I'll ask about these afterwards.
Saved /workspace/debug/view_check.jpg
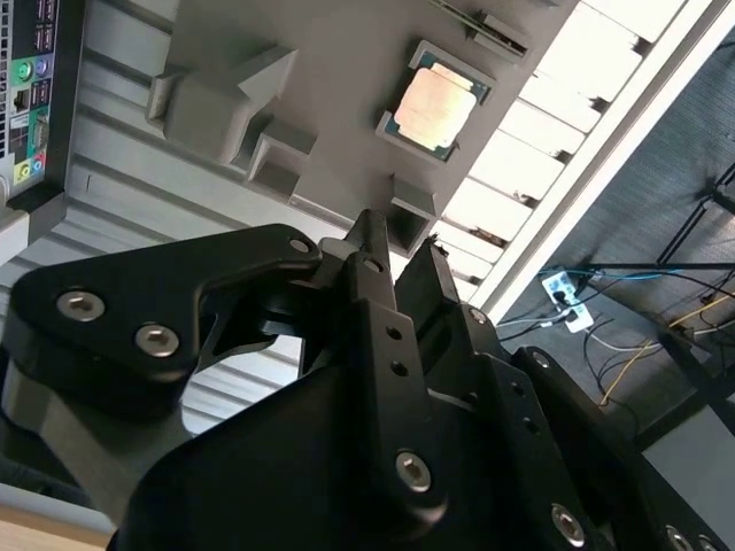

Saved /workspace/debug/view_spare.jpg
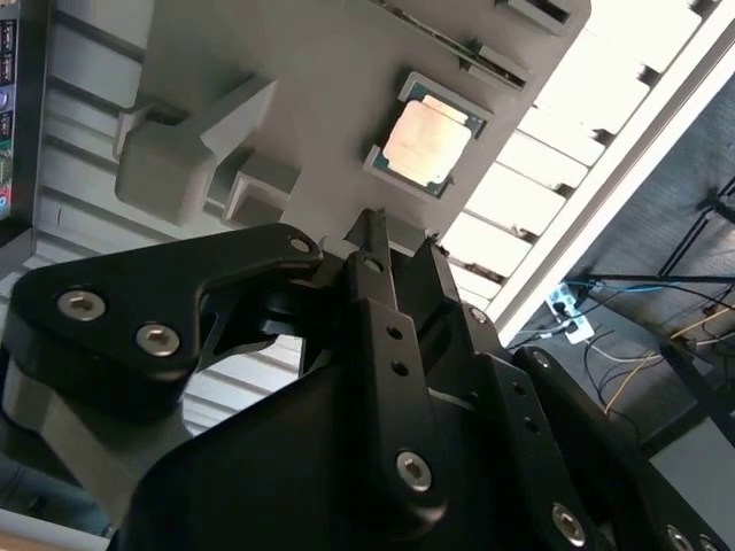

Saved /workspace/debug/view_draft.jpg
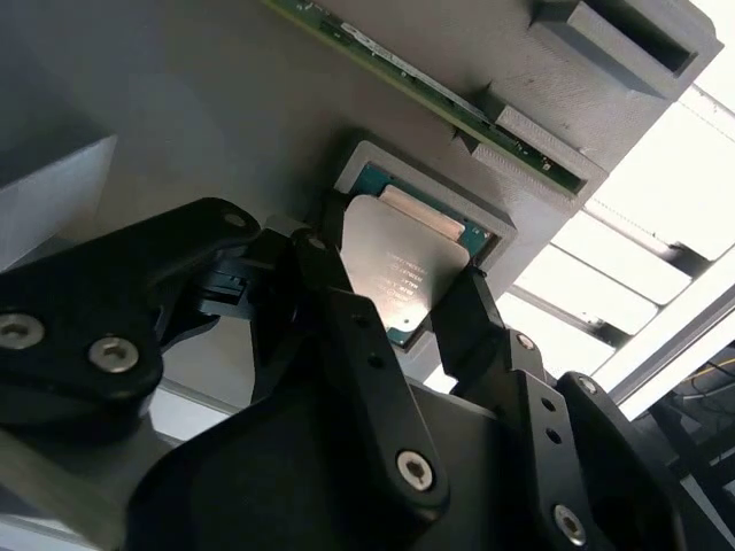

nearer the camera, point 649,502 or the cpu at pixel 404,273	Point 649,502.
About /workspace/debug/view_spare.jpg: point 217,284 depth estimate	0.09 m.
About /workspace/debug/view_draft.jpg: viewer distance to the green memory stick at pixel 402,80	0.11 m.
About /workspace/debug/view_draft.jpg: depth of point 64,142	0.13 m.
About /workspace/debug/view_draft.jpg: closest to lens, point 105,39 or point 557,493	Point 557,493.
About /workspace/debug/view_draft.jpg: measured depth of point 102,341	0.06 m.
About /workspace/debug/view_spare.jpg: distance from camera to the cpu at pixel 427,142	0.27 m.
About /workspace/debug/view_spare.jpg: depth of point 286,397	0.08 m.
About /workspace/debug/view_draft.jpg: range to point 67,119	0.14 m.
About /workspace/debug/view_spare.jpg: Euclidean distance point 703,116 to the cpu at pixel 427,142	1.12 m.
